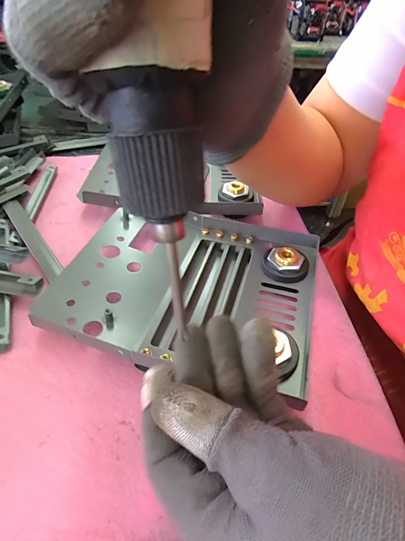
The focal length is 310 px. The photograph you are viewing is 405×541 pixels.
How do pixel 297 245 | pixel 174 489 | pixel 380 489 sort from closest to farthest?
pixel 380 489 < pixel 174 489 < pixel 297 245

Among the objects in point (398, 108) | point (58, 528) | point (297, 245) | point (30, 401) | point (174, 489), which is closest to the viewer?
point (174, 489)

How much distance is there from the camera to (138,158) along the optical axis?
9.7 cm

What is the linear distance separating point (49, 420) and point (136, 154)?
0.171m

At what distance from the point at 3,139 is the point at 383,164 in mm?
455

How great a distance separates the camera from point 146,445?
141 mm

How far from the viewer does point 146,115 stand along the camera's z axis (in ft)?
0.305

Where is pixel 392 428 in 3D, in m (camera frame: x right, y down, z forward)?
(0.115, 0.096, 0.189)

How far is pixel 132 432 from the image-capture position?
7.26 inches

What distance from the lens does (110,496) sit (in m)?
0.162

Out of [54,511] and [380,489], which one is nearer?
[380,489]

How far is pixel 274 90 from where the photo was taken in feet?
0.432

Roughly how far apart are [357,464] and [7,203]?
351 millimetres

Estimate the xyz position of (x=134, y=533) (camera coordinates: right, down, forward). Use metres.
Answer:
(-0.033, 0.127, 0.152)

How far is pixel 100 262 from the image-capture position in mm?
257

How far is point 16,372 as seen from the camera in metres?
0.209

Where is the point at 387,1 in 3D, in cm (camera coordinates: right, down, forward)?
(12.0, -17.4, 20.3)

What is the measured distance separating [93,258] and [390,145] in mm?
243

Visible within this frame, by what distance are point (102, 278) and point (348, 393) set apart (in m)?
0.195

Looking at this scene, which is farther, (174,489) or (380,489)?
(174,489)

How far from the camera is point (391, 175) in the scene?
0.214m

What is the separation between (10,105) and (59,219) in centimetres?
24.8

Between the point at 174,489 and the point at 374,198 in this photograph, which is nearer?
the point at 174,489
